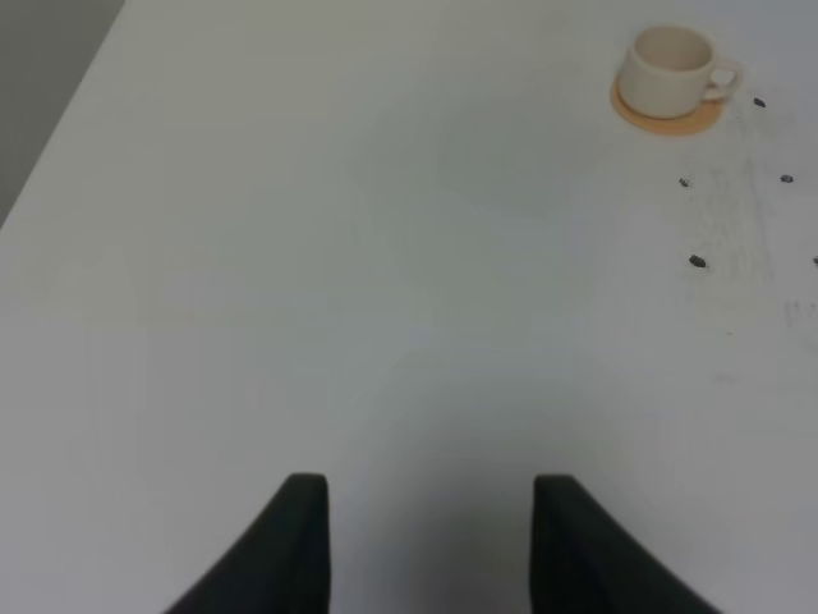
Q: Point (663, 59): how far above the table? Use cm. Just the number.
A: 3.0
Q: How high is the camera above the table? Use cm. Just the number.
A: 34.4
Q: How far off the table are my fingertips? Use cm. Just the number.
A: 22.6
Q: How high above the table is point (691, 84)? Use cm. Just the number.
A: 3.7
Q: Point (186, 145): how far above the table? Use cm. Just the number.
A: 0.0
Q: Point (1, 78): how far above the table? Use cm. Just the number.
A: 4.2
